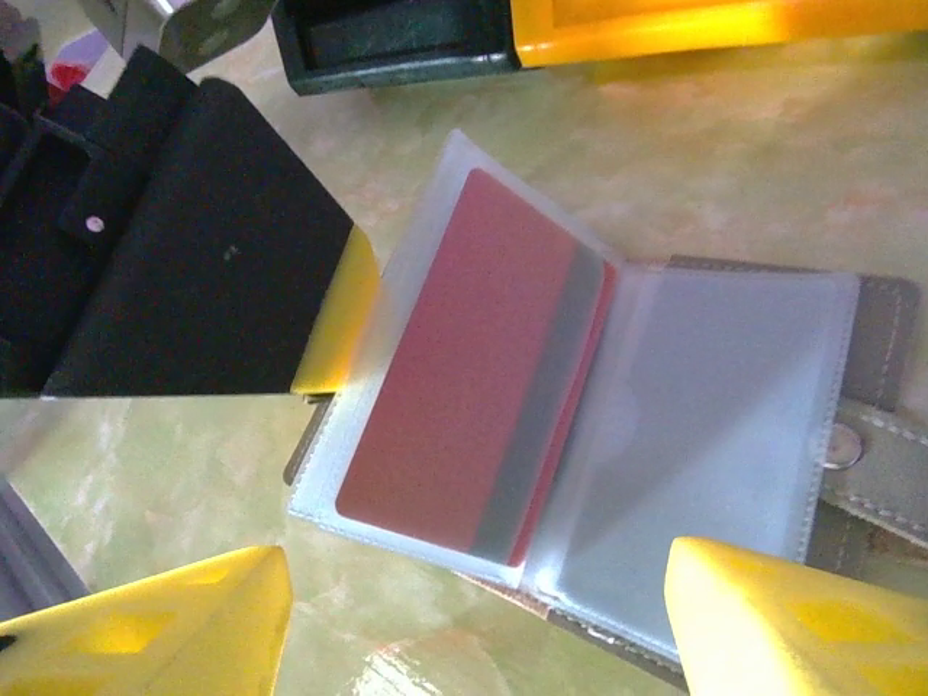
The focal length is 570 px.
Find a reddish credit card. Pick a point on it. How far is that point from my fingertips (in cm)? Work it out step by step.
Where the fingertips would meet: at (478, 570), depth ≈ 9.3 cm
Reddish credit card: at (471, 413), depth ≈ 13.0 cm
Forward = object depth − fingertip depth = 13.0 − 9.3 = 3.7 cm
Right of the fingertips ≈ -0.1 cm
Down from the fingertips ≈ -2.2 cm
Straight-line distance = √(forward² + right² + down²) = √(3.7² + (-0.1)² + (-2.2)²) = 4.3 cm
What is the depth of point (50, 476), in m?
0.274
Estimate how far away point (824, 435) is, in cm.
12.1
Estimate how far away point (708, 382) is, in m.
0.137
